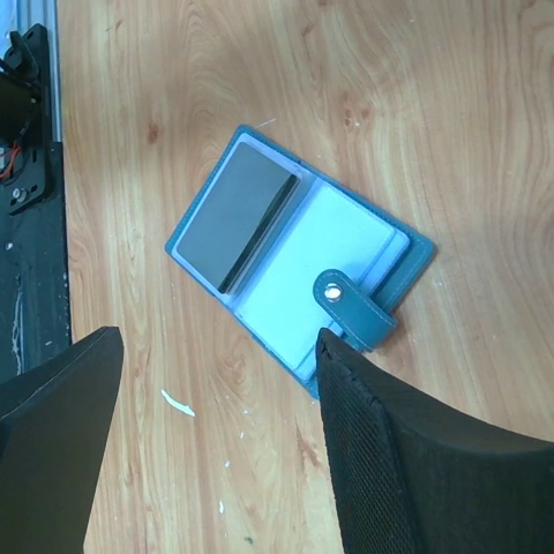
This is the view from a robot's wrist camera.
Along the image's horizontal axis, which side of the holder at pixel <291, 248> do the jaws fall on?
Left
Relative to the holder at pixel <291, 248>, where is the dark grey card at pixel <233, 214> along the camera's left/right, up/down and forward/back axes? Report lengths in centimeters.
Left: 3.4 centimeters; up: 2.3 centimeters; forward: 2.6 centimeters
